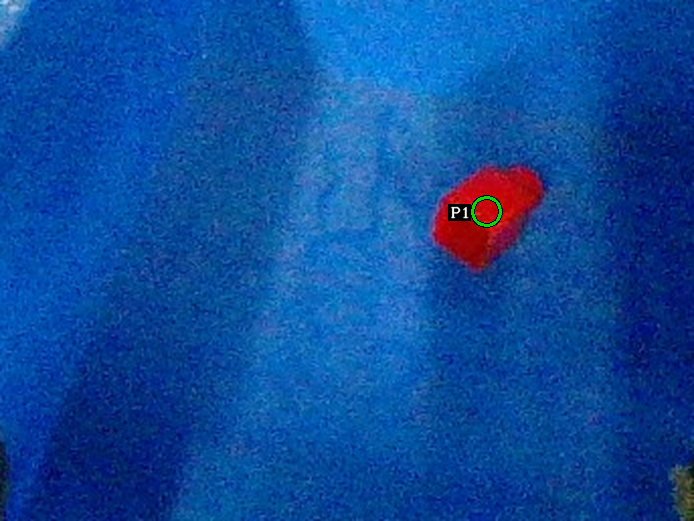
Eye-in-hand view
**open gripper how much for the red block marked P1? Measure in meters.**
0.060

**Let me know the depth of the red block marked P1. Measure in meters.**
0.401

